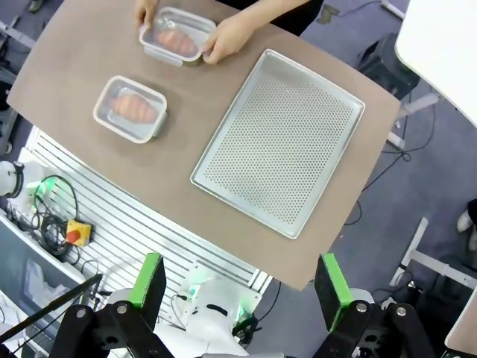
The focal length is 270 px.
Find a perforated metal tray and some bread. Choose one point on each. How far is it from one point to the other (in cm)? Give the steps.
Perforated metal tray: at (282, 144), depth ≈ 66.6 cm
Bread: at (133, 109), depth ≈ 63.7 cm
Difference across the image ≈ 39.1 cm
Depth difference = 66.6 − 63.7 = 2.9 cm
Straight-line distance = √(difference across the image² + depth difference²) = √(39.1² + 2.9²) = 39.2 cm
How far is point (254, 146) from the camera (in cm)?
66.9
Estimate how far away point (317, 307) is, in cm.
154.2
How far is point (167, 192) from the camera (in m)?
0.678
